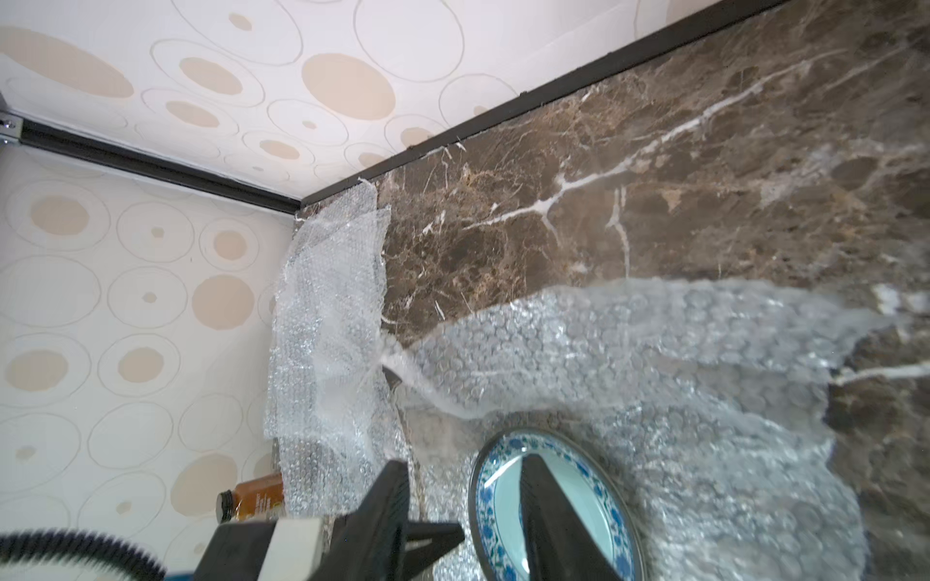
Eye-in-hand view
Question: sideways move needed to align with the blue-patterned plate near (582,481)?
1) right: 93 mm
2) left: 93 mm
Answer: 1

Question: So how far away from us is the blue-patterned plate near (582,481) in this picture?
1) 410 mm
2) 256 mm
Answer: 2

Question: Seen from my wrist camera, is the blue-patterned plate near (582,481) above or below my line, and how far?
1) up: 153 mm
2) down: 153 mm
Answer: 2

